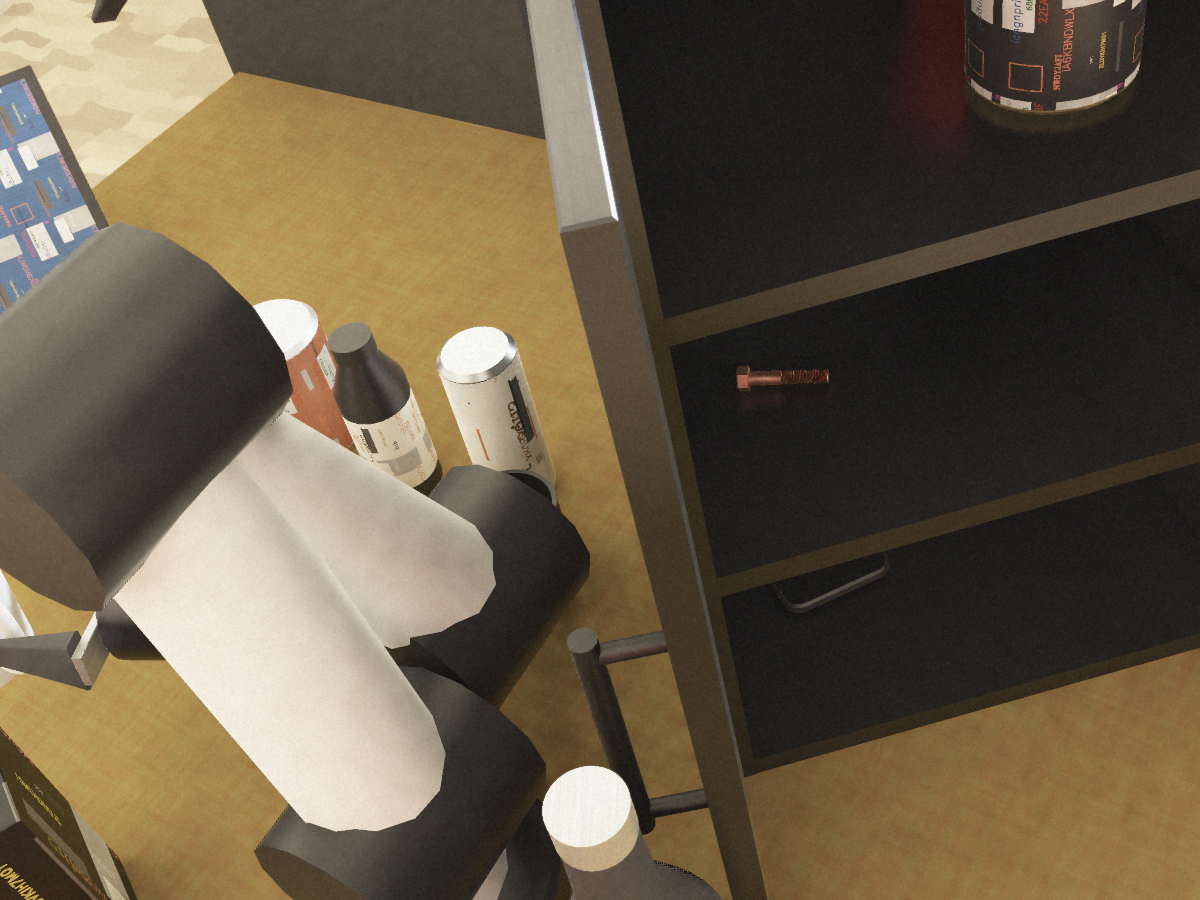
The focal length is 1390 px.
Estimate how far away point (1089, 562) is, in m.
0.839
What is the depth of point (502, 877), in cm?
74.2
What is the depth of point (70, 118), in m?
3.366
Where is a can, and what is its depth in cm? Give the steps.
Position in the image: (494, 402)
Edges: (458, 424), (533, 401)
Apparent size = sqrt((533 - 458)^2 + (424 - 401)^2) = 78 px
Physical size: about 5.2 cm
Distance = focal length * physical size / apparent size = 1390 * 5.2 / 78 = 92.7 cm
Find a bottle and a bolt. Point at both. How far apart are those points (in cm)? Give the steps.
Bottle: pixel (382, 409), depth: about 93.5 cm
Bolt: pixel (777, 377), depth: about 74.5 cm
Offset across the image: about 24.2 cm
Depth offset = 93.5 - 74.5 = 19.0 cm
Straight-line distance = sqrt(offset across the image^2 + depth offset^2) = sqrt(24.2^2 + 19.0^2) = 30.8 cm
